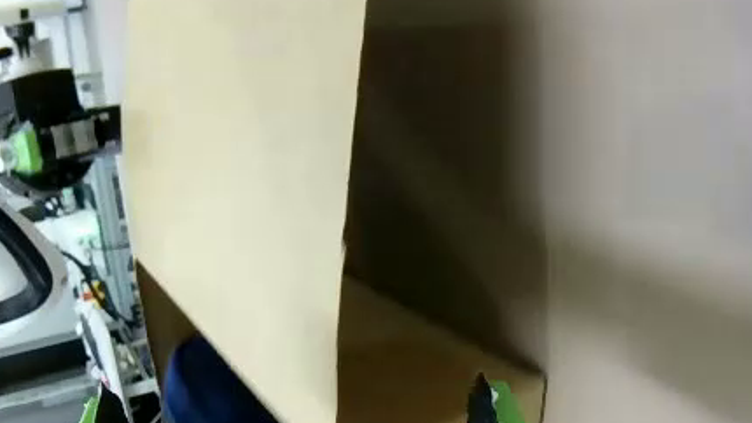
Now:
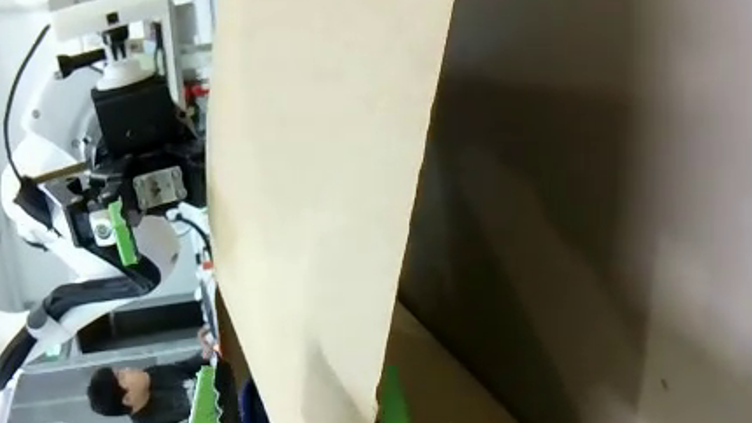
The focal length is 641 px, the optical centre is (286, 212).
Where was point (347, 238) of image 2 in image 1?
[292, 143]
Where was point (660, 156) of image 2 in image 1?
[535, 63]
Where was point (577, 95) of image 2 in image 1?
[461, 30]
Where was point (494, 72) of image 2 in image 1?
[385, 28]
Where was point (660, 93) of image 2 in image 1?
[530, 14]
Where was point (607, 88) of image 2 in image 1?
[486, 19]
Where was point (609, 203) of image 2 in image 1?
[497, 112]
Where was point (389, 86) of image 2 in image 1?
[324, 9]
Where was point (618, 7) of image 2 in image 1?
out of view
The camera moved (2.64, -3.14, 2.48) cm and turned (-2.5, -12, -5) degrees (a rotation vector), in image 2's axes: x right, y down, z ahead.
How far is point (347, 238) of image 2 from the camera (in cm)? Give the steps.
In image 1: (292, 143)
Lens distortion: small
With the camera's turn undone = (292, 143) rotated by (2.5, 12, 5) degrees = (436, 119)
Shift in y = 119 - 238 = -119 px
Pixels from centre = 119 - 212 = -93 px
Depth = (focal length * move down - pixels from centre * move ahead) / shift = (641 * (-3.14) - (-93) * 2.48) / (-119) = (-2012.74 - (-230.64)) / (-119) = -1782.1 / (-119) = 15.0 cm
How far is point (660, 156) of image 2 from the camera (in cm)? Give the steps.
In image 1: (535, 63)
Lens distortion: too large to triangulate
Estimated depth ≈ 13.5 cm
